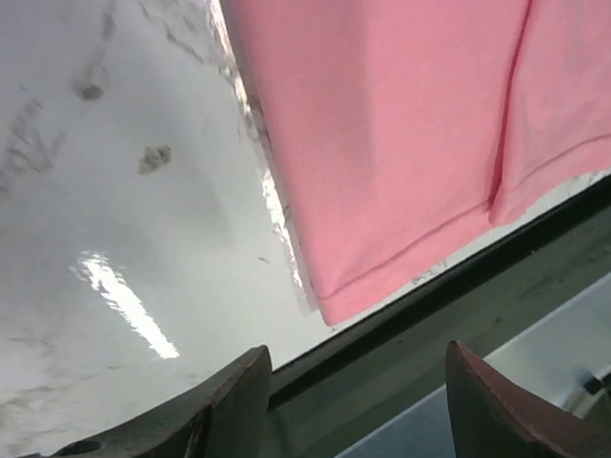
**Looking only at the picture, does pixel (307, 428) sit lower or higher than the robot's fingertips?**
In the picture, pixel (307, 428) appears lower than the robot's fingertips.

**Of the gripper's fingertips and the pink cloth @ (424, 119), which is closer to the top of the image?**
The pink cloth @ (424, 119) is nearer the top of the image than the gripper's fingertips.

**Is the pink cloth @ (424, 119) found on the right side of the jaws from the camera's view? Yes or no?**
yes

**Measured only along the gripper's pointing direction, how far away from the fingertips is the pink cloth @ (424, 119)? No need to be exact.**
9 cm in the pointing direction.

